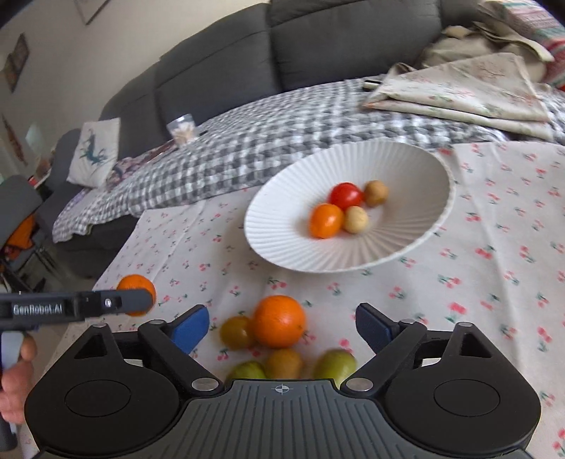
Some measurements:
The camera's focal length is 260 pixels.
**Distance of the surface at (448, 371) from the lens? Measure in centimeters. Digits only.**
5.4

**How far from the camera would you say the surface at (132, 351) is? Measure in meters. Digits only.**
0.078

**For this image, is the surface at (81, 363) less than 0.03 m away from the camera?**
No.

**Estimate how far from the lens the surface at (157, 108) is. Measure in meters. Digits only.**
1.000

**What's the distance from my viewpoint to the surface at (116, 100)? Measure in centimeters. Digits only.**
107.5

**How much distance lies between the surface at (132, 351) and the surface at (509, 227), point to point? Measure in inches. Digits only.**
11.4

